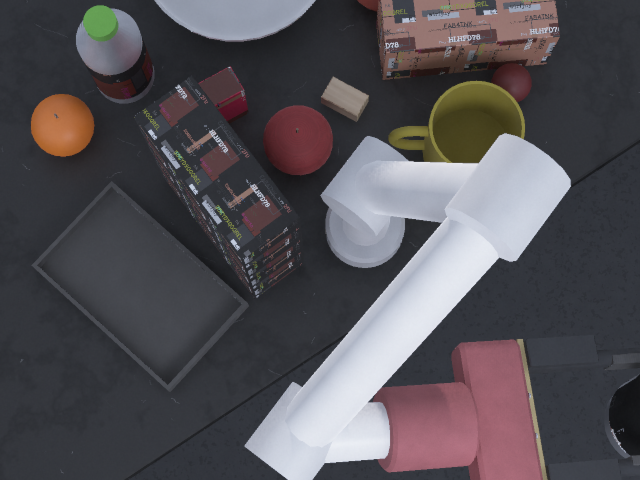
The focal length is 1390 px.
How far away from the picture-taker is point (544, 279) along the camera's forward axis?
81.80 inches

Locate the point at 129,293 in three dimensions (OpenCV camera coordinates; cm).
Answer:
(-18.7, 5.3, 136.9)

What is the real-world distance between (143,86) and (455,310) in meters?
0.823

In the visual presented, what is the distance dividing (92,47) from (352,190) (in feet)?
0.974

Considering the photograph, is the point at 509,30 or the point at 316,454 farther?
the point at 509,30

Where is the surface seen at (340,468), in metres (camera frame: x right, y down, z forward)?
(0.030, 0.333, 2.027)

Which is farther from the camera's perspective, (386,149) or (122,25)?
(122,25)

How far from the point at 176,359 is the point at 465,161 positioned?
1.140 ft

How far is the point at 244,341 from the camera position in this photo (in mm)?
1362

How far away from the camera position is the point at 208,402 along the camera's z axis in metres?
1.351

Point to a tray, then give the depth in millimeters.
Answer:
(140, 286), 1370 millimeters

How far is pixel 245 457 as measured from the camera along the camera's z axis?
79.93 inches

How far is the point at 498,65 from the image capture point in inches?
55.19

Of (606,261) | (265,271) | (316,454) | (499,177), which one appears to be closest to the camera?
(499,177)

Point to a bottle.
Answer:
[115,54]

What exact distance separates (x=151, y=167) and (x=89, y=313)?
16.1 centimetres

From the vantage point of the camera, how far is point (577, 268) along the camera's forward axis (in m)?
2.081

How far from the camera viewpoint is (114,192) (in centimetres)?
138.8

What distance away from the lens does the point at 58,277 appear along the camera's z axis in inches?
54.01
